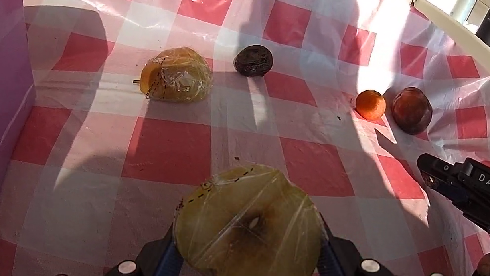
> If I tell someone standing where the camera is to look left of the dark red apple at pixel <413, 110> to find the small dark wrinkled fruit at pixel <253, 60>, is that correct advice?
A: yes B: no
A
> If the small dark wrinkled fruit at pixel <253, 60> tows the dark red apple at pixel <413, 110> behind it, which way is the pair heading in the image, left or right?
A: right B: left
B
